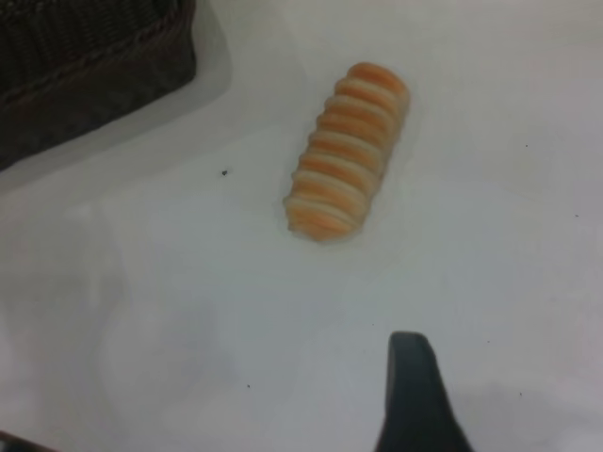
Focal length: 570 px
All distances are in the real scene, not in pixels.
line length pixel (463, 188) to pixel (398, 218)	2.2 inches.
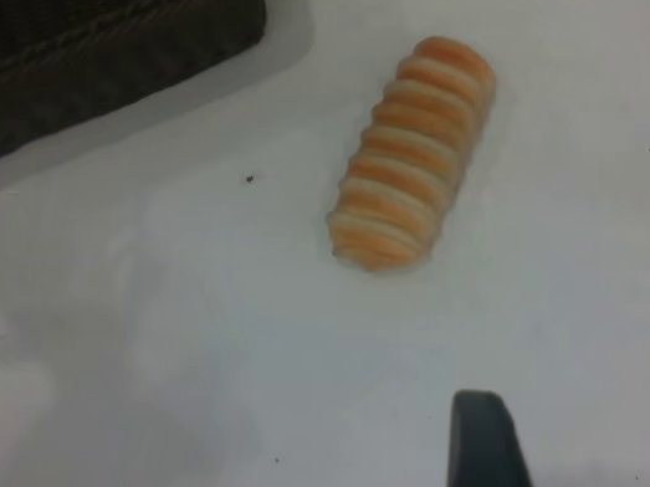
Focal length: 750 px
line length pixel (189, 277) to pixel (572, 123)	10.0 inches.
